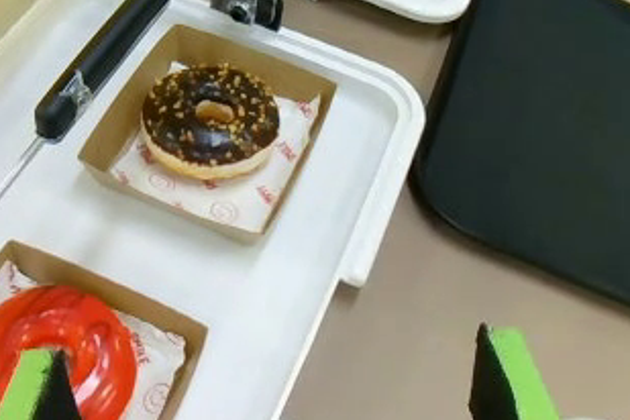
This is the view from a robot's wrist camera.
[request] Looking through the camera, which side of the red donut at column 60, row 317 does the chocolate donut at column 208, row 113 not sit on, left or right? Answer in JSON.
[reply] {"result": "left"}
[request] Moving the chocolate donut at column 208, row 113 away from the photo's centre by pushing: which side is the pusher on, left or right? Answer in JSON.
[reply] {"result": "right"}
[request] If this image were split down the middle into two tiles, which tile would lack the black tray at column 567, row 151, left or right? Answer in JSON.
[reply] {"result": "left"}
